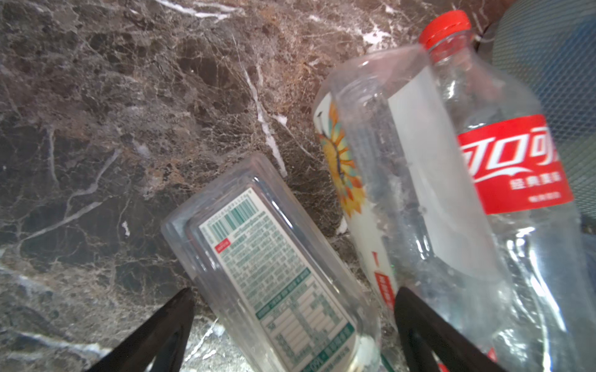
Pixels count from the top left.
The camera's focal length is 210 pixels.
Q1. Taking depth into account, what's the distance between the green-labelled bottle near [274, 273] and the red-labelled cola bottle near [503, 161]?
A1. 13.0cm

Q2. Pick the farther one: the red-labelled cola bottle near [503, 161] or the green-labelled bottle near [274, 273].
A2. the red-labelled cola bottle

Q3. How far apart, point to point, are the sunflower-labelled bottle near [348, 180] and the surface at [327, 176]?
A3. 6.0cm

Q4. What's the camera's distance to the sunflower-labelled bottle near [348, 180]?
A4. 9.8cm

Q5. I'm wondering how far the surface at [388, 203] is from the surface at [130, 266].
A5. 15.5cm

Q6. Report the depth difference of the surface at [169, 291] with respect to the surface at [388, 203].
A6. 3.7cm

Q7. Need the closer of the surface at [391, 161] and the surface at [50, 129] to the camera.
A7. the surface at [391, 161]

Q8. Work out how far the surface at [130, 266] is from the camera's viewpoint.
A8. 13.2cm

